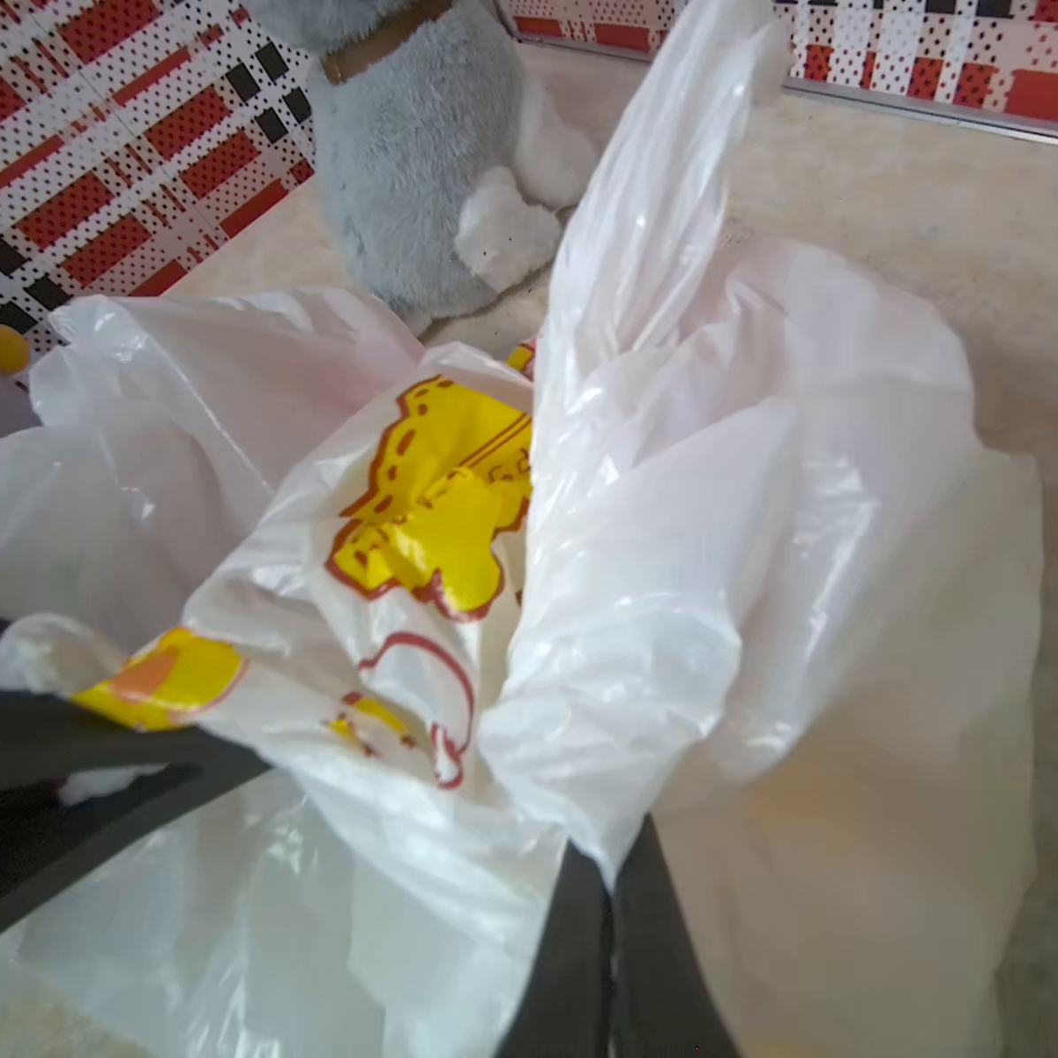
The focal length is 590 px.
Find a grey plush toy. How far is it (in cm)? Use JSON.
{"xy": [413, 164], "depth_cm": 31.1}
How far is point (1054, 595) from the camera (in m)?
0.206
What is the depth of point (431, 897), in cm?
10.4
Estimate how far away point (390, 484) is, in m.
0.141
